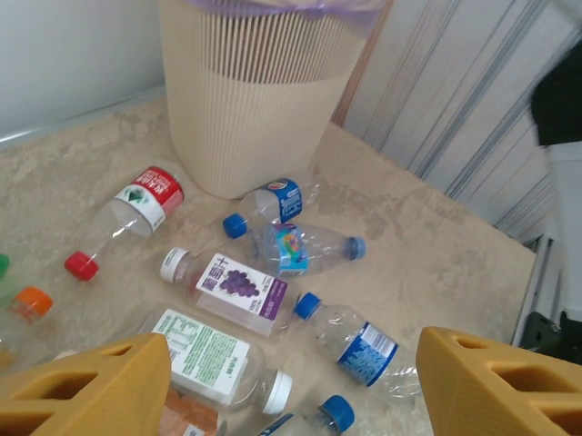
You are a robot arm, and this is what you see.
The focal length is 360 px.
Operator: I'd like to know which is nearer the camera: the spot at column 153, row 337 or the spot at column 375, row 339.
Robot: spot at column 153, row 337
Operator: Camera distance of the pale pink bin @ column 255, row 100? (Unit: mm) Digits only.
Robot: 408
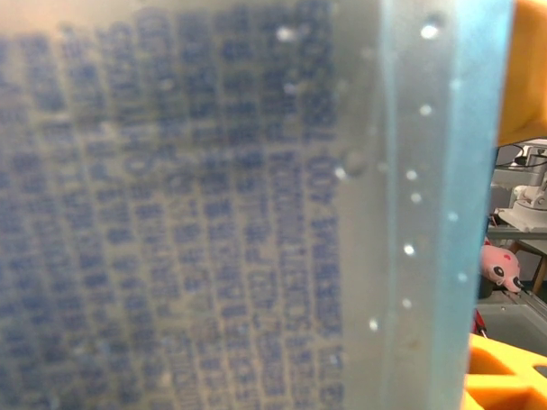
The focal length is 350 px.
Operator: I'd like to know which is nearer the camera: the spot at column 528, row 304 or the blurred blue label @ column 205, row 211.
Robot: blurred blue label @ column 205, row 211
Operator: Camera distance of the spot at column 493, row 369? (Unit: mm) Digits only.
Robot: 63
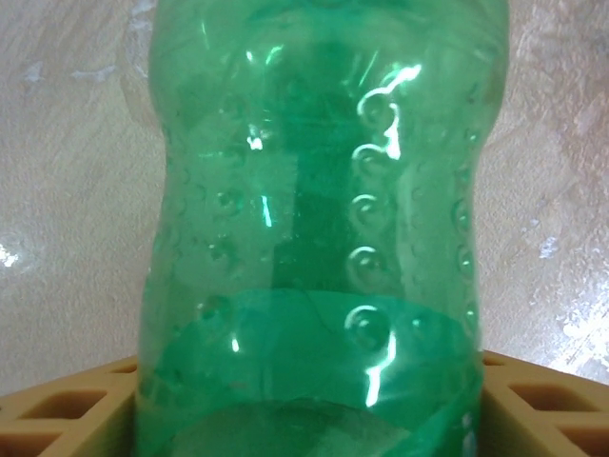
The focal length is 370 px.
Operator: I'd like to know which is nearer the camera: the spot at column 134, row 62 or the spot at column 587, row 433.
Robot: spot at column 587, row 433
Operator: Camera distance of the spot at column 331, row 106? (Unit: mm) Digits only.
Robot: 83
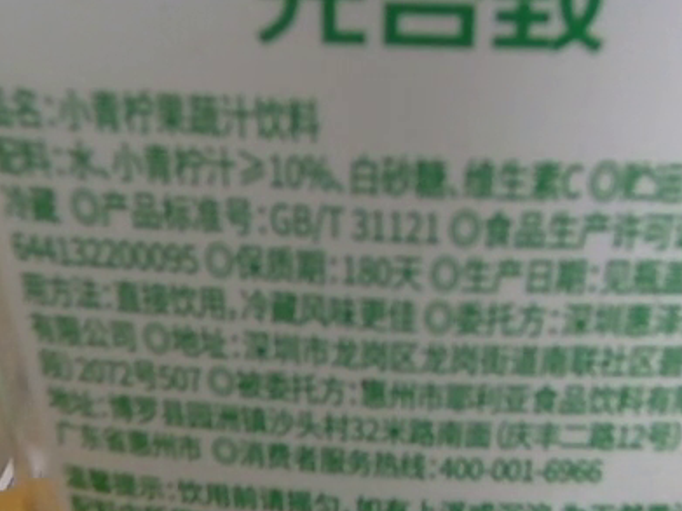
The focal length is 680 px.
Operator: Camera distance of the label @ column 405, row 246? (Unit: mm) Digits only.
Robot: 49
